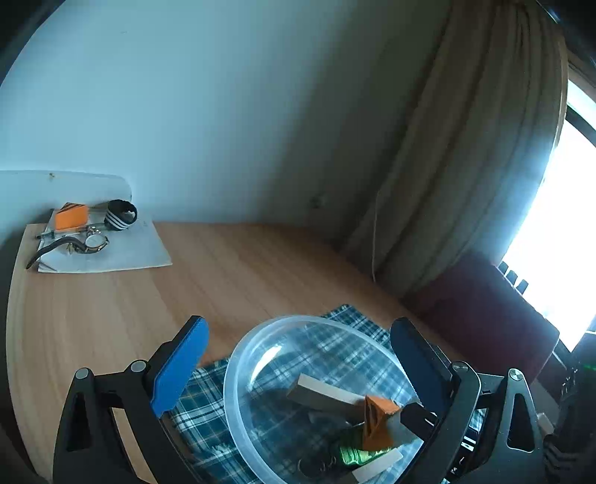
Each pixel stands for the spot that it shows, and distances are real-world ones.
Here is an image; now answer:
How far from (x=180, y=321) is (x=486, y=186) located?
0.79 meters

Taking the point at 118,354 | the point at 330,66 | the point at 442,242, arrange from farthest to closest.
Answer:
1. the point at 442,242
2. the point at 330,66
3. the point at 118,354

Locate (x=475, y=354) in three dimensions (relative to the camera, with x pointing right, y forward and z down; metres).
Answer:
(0.487, 0.443, 0.281)

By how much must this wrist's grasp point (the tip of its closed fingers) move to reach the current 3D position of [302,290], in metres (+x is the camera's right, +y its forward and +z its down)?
(0.007, 0.248, 0.028)

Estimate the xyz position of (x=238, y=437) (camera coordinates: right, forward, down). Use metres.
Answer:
(-0.038, 0.106, 0.117)

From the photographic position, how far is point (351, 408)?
0.562 feet

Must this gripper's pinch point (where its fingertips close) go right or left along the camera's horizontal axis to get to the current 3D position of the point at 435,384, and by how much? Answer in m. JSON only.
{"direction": "right", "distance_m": 0.049}

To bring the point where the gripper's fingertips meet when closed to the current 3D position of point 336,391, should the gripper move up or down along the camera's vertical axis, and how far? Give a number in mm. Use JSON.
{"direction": "down", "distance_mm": 92}

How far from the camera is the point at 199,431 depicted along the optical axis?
0.12 meters

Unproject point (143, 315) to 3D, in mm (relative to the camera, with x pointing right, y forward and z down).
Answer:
(-155, 184, 63)

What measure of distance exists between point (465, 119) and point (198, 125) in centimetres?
80.6

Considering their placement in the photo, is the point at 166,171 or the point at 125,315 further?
the point at 166,171

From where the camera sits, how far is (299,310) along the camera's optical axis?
32.6 centimetres

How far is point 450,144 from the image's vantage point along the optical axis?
0.58 meters

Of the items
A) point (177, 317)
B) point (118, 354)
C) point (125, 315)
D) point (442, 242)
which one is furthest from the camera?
point (442, 242)

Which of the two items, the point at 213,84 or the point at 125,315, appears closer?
the point at 125,315

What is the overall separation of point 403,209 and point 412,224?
61mm

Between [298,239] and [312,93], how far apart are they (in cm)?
35.9

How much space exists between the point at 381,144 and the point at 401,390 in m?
0.71

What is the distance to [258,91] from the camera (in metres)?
0.35

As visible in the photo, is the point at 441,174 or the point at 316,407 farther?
the point at 441,174

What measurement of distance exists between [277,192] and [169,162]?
0.882 feet

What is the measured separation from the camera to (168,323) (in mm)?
196

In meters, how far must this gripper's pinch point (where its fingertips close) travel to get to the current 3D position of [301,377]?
0.09

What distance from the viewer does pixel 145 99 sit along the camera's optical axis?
23.0 centimetres

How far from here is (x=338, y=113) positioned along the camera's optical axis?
0.49 m

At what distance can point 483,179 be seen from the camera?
19.45 inches
